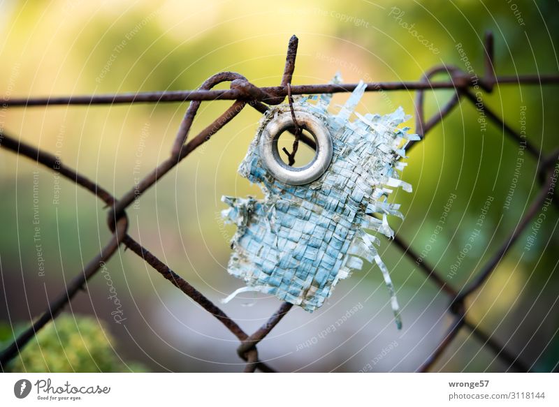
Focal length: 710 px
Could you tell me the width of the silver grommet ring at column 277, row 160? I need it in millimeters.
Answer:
21 millimetres
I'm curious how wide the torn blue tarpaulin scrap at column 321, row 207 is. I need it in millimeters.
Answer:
62 millimetres
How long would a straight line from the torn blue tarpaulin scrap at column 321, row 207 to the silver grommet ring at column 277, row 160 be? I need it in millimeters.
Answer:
20 millimetres
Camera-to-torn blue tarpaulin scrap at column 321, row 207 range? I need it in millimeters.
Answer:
207 millimetres
